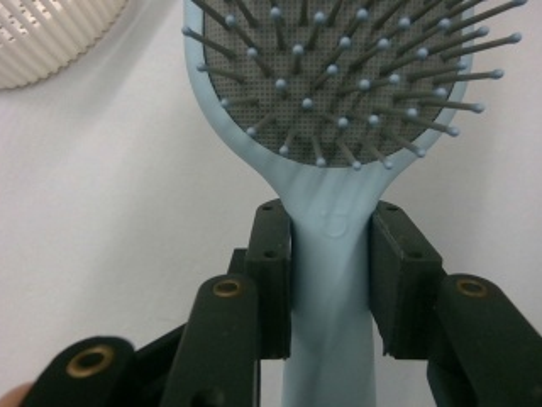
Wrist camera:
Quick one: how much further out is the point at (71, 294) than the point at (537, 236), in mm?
31 mm
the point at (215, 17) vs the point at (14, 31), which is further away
the point at (14, 31)
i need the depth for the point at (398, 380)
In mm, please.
141 mm
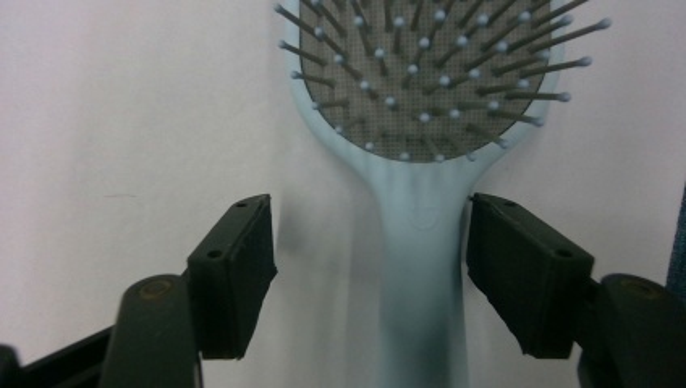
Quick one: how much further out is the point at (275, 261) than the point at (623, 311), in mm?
64 mm
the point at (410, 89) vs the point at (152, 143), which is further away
the point at (152, 143)
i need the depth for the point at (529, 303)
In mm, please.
69 mm
